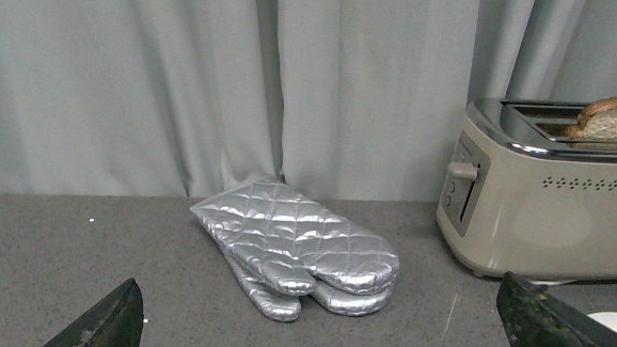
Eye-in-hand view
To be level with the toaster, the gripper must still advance 320 millimeters.
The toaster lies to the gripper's right.
